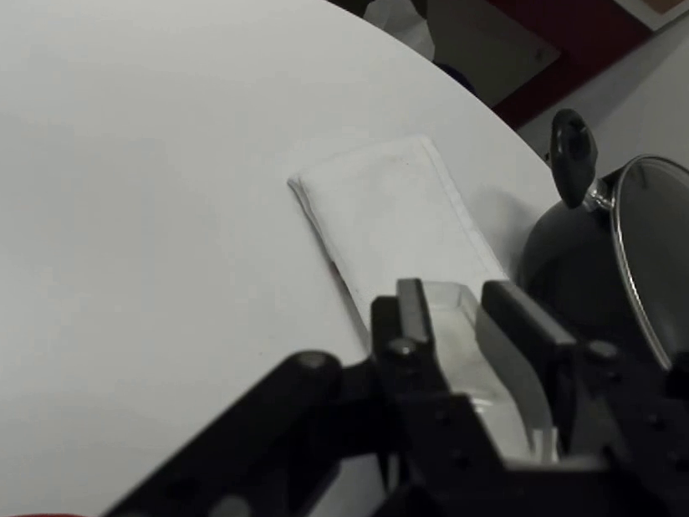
- So which is further, point (26,407) or point (263,129)?
[a] point (263,129)
[b] point (26,407)
- a
- Which is closer: point (625,200), point (232,343)?
[a] point (232,343)
[b] point (625,200)
- a
- need distance point (625,200) to point (629,86)
[a] 154.0cm
[b] 105.5cm
[c] 224.8cm
[d] 72.3cm
- d
- which one closer to camera, point (287,495) or point (629,86)?
[a] point (629,86)
[b] point (287,495)
- b
- Is point (342,304) more than 20cm from where the picture was taken?
[a] Yes
[b] No
- a
- Give the 3D distance separating point (263,129) and point (287,495).
[a] 73.9cm
[b] 7.5cm
[c] 16.0cm
[d] 34.4cm
- d
- Please determine how far apart point (342,304) and point (26,407) are.
[a] 36.1cm
[b] 19.4cm
- b
